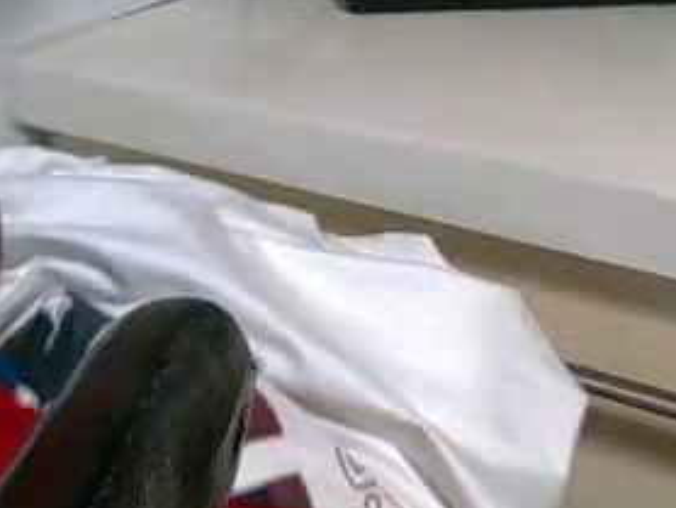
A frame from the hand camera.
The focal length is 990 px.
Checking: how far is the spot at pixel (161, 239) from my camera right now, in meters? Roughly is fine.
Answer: 0.30 m.
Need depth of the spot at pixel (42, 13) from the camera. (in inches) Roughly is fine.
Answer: 21 in.
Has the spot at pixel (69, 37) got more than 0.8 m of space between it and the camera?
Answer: No.
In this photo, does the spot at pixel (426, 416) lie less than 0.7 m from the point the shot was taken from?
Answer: Yes.
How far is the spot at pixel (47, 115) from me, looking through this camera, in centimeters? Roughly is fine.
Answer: 51 cm.
